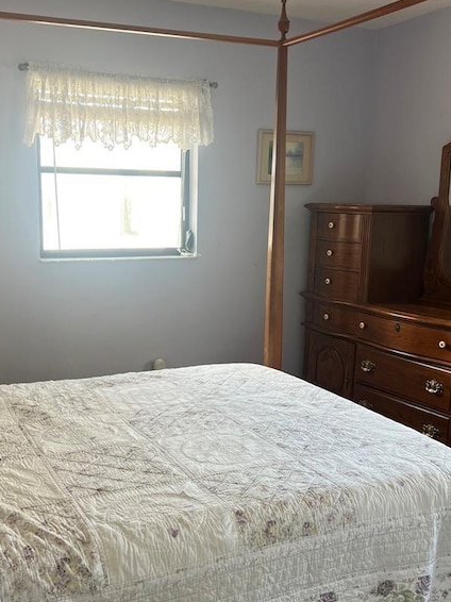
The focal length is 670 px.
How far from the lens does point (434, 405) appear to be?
3.29 m

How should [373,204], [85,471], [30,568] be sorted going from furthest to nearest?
1. [373,204]
2. [85,471]
3. [30,568]

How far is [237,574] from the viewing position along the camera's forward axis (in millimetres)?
1570

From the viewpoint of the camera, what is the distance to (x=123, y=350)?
383cm

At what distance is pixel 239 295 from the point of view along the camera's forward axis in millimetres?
4117

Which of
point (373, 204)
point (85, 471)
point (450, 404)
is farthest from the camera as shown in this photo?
point (373, 204)

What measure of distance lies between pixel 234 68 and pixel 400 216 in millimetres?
1282

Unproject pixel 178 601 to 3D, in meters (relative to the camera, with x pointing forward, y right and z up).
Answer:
(1.51, -0.11, -0.69)

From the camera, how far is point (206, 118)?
3.81m

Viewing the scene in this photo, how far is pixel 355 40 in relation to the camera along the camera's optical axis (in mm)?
4261

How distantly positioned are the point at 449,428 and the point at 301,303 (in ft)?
4.52

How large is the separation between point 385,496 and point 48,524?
34.5 inches

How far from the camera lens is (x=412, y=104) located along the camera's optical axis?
408cm

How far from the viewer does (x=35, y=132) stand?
3.40 meters

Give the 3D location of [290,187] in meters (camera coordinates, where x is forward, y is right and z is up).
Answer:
(4.20, 0.40, 0.70)

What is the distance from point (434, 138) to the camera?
3941 millimetres

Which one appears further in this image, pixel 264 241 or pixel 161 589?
pixel 264 241

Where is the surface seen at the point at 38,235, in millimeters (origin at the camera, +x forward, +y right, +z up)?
(3539, -1006, 352)

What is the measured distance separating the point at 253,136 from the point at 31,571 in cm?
311

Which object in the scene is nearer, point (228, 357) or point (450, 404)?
point (450, 404)

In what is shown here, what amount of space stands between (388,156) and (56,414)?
2.84m

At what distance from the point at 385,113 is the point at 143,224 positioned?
1698 mm

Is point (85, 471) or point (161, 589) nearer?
point (161, 589)
